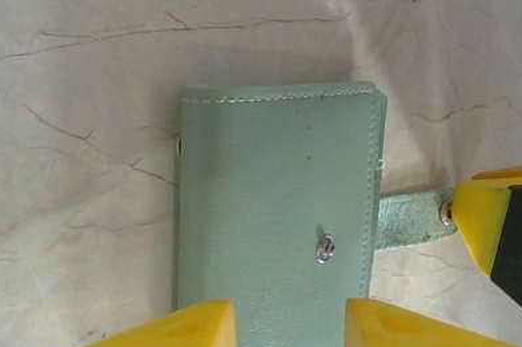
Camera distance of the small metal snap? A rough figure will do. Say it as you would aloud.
One hundred sixty-one millimetres.
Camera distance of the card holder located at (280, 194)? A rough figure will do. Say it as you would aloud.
One hundred forty-seven millimetres.
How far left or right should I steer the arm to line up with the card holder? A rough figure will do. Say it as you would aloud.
Left by two millimetres.
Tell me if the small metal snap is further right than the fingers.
Yes.
